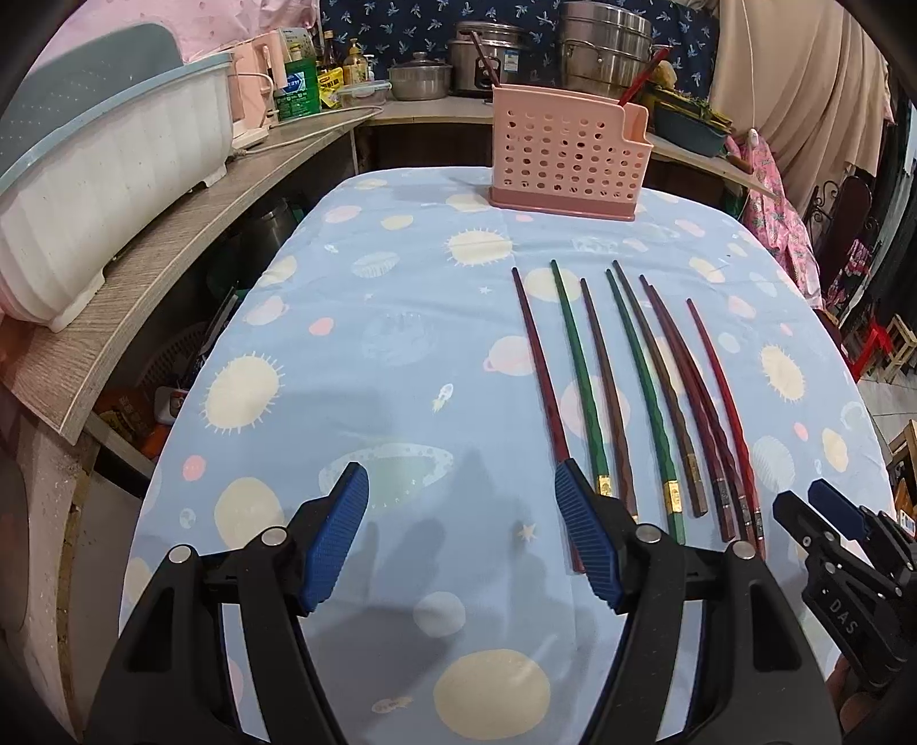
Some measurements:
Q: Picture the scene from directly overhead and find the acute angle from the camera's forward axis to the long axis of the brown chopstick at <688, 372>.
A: 1 deg
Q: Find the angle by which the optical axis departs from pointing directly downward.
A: 38 deg
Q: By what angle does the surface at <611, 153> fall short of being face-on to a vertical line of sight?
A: 87 deg
